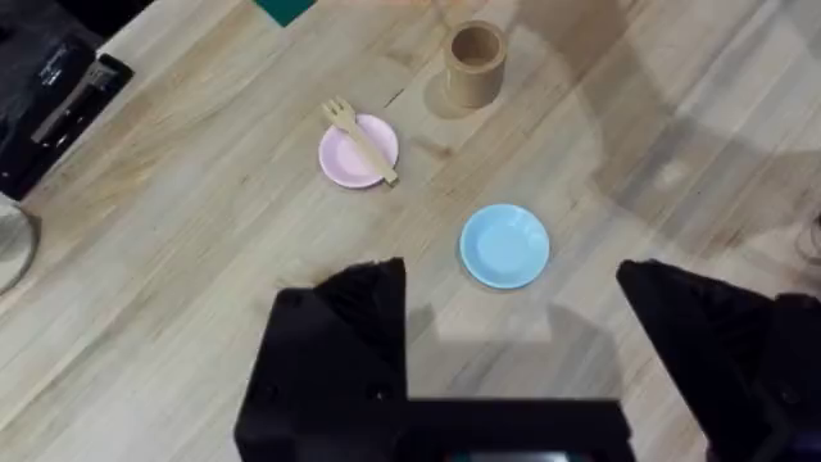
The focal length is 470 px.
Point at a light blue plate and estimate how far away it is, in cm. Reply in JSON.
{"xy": [506, 239], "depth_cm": 43.0}
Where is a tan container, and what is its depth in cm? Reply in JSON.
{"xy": [477, 44], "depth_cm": 45.1}
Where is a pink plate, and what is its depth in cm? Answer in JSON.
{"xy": [347, 167], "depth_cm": 46.6}
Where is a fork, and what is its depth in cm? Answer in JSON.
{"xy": [338, 109], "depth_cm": 46.9}
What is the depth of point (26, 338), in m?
0.45
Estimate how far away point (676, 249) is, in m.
0.42
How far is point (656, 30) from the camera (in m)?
0.48
